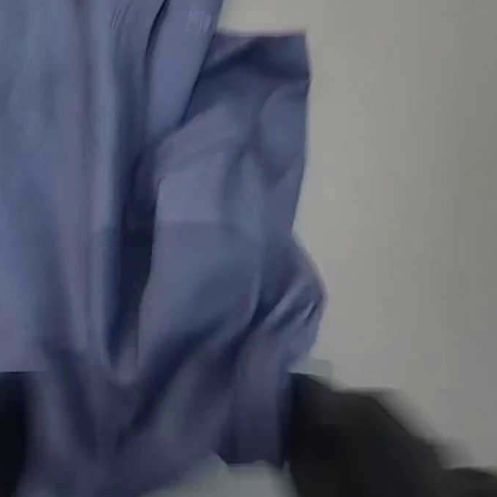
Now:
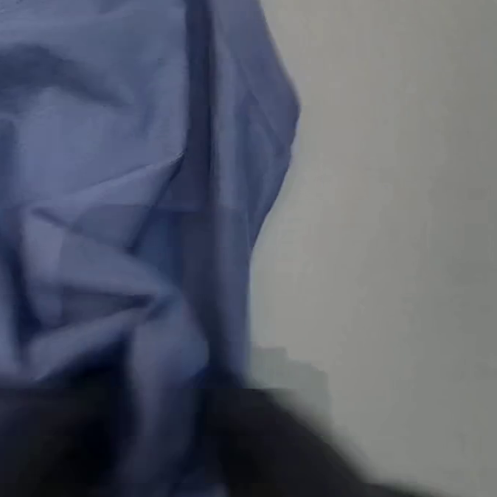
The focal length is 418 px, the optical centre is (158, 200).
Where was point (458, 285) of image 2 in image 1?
[468, 308]
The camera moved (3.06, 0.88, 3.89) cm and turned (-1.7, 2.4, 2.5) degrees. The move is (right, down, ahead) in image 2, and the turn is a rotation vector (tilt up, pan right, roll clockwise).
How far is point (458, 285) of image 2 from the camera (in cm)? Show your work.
Same point in image 1: (468, 308)
Lens distortion: too large to triangulate
Depth ≈ 14.4 cm
